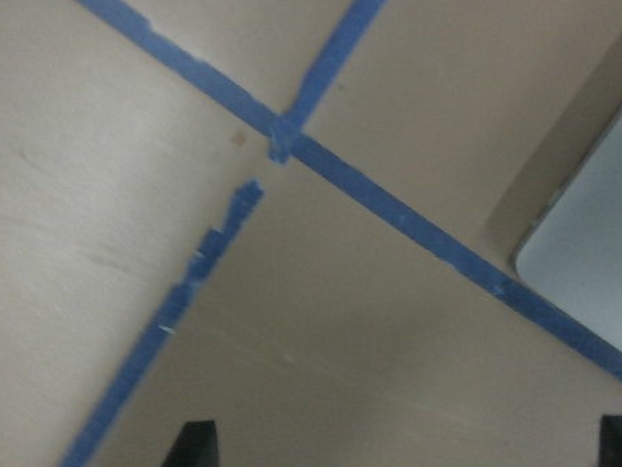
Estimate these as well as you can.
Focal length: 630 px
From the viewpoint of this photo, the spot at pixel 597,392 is 0.258 metres away.
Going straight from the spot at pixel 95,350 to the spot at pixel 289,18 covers 0.155 metres.
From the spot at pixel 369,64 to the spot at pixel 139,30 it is 0.088 metres.
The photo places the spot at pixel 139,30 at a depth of 0.239 metres.
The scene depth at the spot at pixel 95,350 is 0.265 metres.
